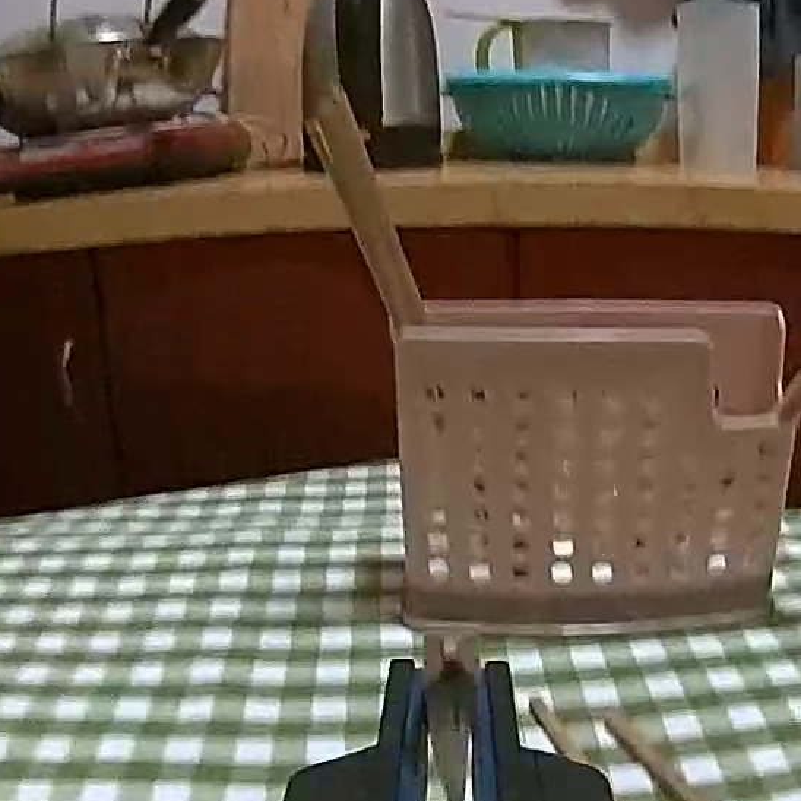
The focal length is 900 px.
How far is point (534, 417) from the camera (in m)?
0.385
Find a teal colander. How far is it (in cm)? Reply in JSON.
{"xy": [519, 114], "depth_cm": 98.5}
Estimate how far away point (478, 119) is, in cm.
102.3
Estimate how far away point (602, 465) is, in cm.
39.5
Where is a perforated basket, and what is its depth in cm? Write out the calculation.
Position in the image: (592, 458)
Edges: (401, 468), (790, 462)
Span in the image = √((790 - 401)² + (468 - 462)²) = 389 px
Physical span ≈ 18.0 cm
Depth = focal length × physical span / span in the image = 900 × 18.0 / 389 = 41.6 cm
